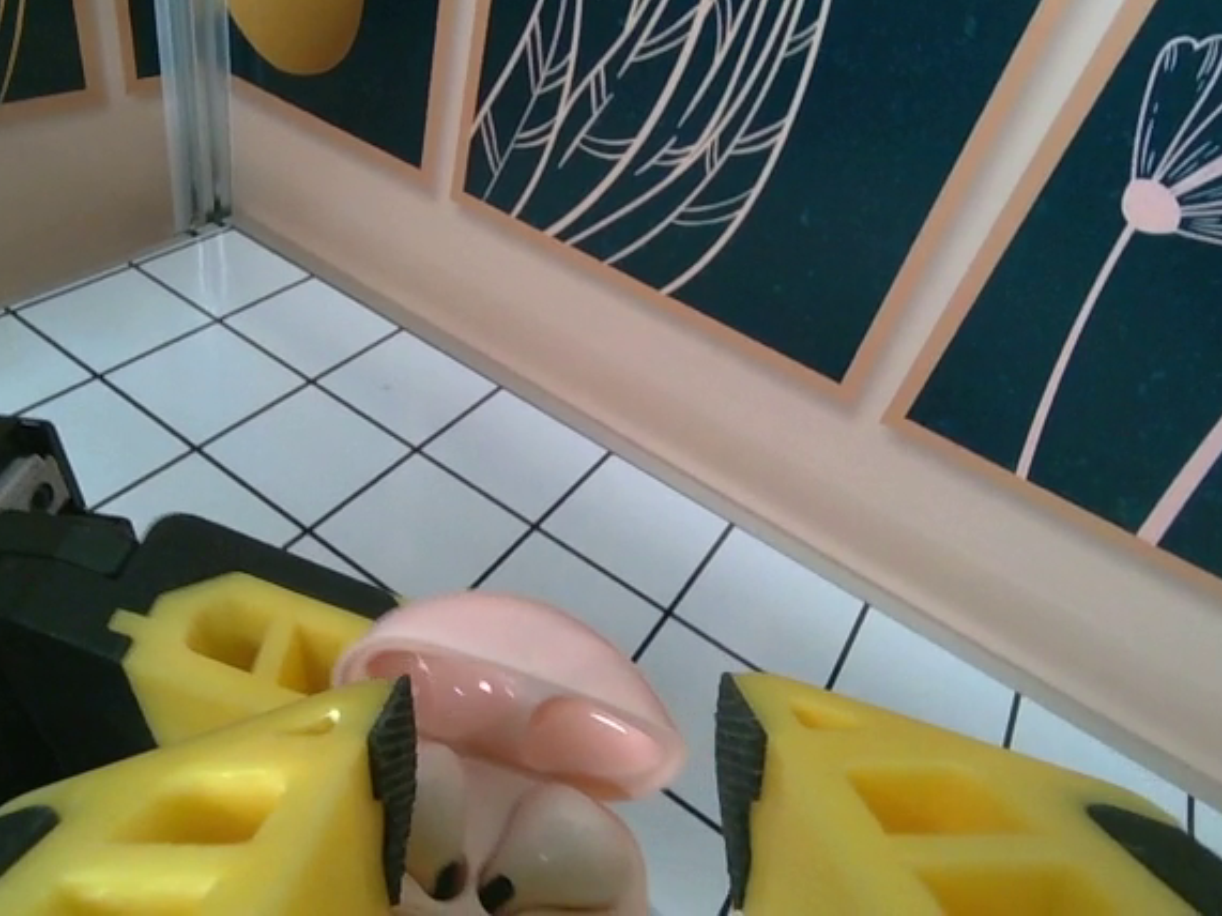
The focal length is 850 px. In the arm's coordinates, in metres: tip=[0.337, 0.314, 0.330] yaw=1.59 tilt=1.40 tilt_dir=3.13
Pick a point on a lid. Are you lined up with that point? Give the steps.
Lid: pixel (516, 688)
Where the gripper would land if lowered vertically: (536, 810)
Gap right in the picture ≈ -0.004 m
Gap up in the picture ≈ 0.010 m
Picture right, in the arm's axes = (cos(yaw), sin(yaw)) = (cos(1.59), sin(1.59)) = (-0.019, 1.000)
Picture up, in the arm's axes = (-sin(yaw), cos(yaw)) = (-1.000, -0.019)
Move = gap right × picture right + gap up × picture up = -0.004 × (-0.019, 1.000) + 0.010 × (-1.000, -0.019) = (-0.010, -0.004) m
Goal = tip + move = (0.337, 0.314) + (-0.010, -0.004) = (0.327, 0.310) m
Distance to move = √((-0.010)² + (-0.004)²) = 0.011 m
Lined up (within 0.02 m)? 0.011 < 0.02, so yes
